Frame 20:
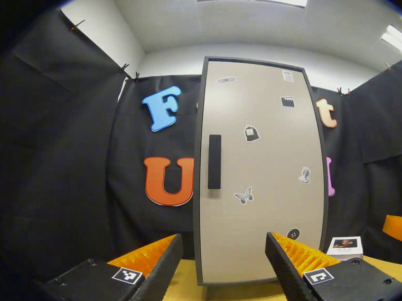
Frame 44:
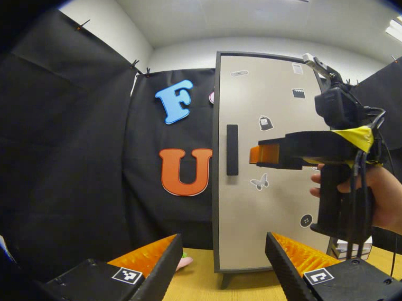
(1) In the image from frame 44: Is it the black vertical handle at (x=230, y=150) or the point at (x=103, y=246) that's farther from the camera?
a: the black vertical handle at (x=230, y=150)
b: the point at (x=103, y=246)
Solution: b
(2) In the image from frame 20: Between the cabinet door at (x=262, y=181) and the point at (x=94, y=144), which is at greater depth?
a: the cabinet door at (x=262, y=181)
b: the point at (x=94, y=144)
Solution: b
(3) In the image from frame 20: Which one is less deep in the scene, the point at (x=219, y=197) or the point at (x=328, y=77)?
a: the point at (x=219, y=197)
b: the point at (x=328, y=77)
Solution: a
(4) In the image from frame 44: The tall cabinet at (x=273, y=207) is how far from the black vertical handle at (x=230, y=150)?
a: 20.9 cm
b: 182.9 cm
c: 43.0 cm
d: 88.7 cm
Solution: a
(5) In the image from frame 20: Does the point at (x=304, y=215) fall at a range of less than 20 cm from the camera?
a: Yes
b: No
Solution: b
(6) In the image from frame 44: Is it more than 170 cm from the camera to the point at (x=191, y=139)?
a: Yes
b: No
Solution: b
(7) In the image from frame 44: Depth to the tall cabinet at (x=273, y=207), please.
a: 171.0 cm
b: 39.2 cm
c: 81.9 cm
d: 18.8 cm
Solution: b
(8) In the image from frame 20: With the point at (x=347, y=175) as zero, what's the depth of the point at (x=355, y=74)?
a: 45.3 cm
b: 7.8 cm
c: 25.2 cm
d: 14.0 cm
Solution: a
